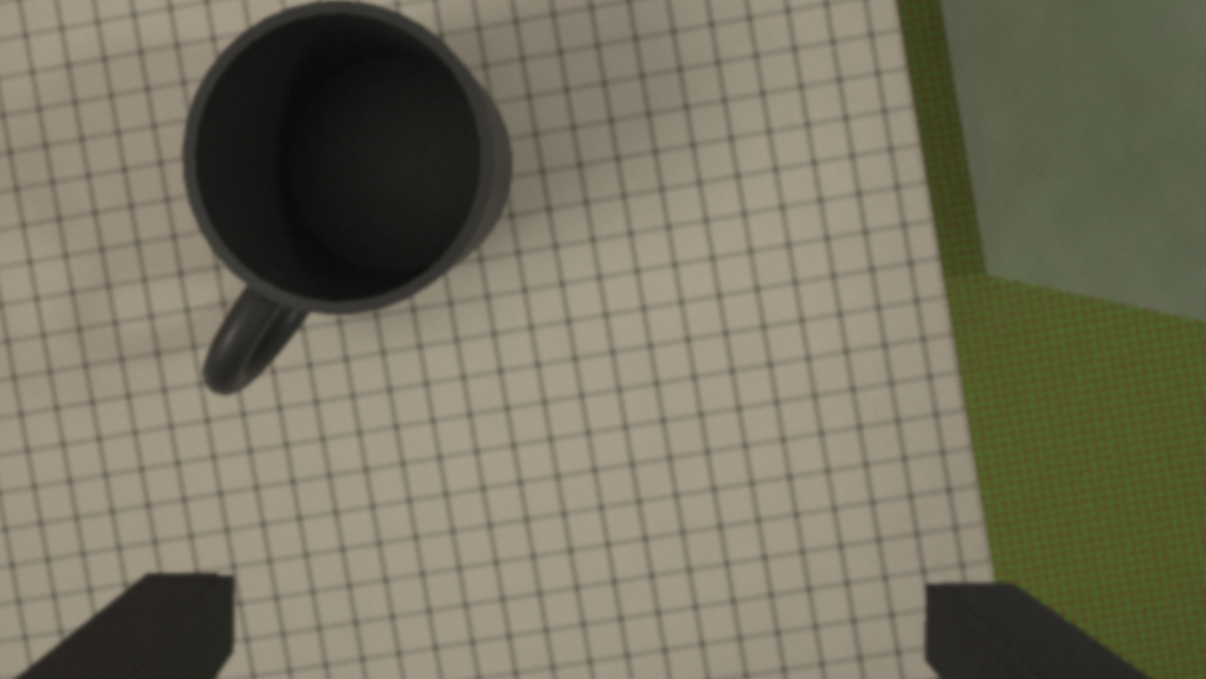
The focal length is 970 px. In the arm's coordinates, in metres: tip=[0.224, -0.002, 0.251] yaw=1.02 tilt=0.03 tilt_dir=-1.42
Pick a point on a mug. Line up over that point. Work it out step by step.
Mug: at (337, 171)
Going straight down, the gripper lands at: (569, 358)
Gap right in the image ≈ -0.071 m
Gap up in the image ≈ 0.057 m
Image right, in the arm's axes = (cos(yaw), sin(yaw)) = (cos(1.02), sin(1.02)) = (0.523, 0.852)
Image up, in the arm's axes = (-sin(yaw), cos(yaw)) = (-0.852, 0.523)
Move = gap right · image right + gap up · image up = -0.071 · (0.523, 0.852) + 0.057 · (-0.852, 0.523) = (-0.086, -0.031) m
Target = tip + move = (0.224, -0.002) + (-0.086, -0.031) = (0.138, -0.033) m
Distance to move = √((-0.086)² + (-0.031)²) = 0.091 m
Lined up to begin with (within 0.02 m)? 0.091 ≥ 0.02, so no
